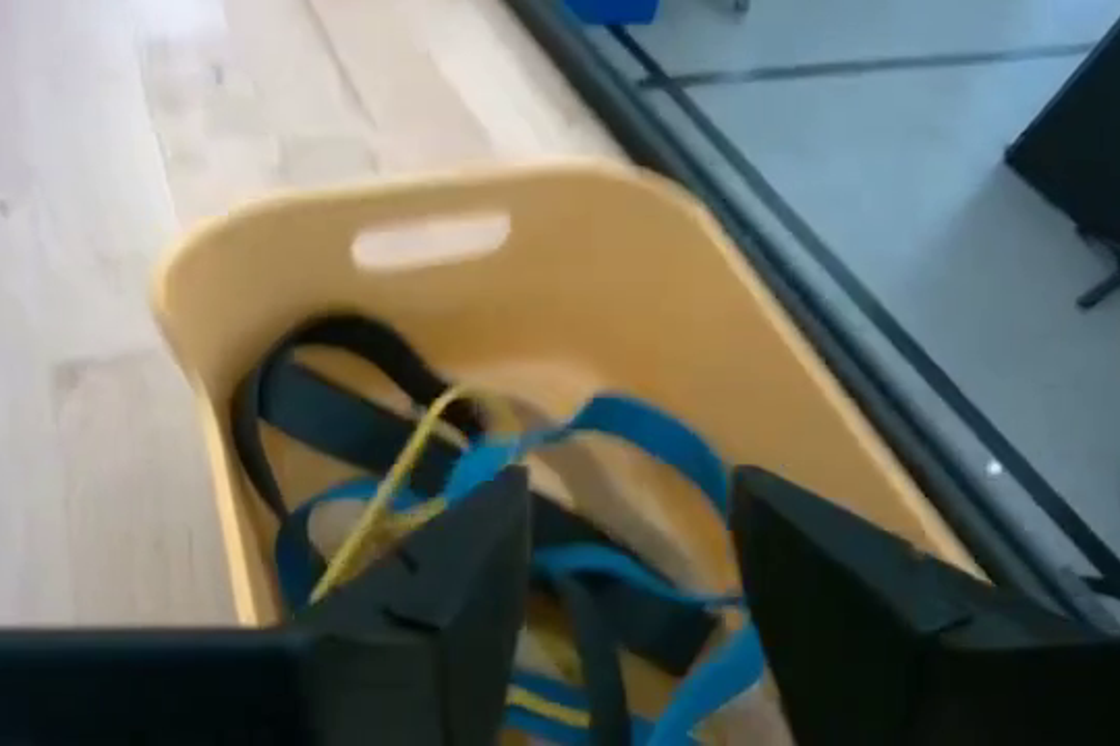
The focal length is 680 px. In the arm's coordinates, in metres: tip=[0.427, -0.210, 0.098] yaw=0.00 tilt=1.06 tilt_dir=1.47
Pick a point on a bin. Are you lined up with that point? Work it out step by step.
Bin: pixel (598, 293)
Where the gripper would land if it went straight down: (550, 650)
Offset right in the image ≈ 0.011 m
Offset up in the image ≈ 0.108 m
Image right, in the arm's axes = (cos(yaw), sin(yaw)) = (cos(0.00), sin(0.00)) = (1.000, 0.000)
Image up, in the arm's axes = (-sin(yaw), cos(yaw)) = (0.000, 1.000)
Move = offset right · image right + offset up · image up = 0.011 · (1.000, 0.000) + 0.108 · (0.000, 1.000) = (0.011, 0.108) m
New position = tip + move = (0.427, -0.210) + (0.011, 0.108) = (0.438, -0.102) m
Length of the move = √(0.011² + 0.108²) = 0.109 m
Lined up (within 0.02 m)? 0.109 ≥ 0.02, so no
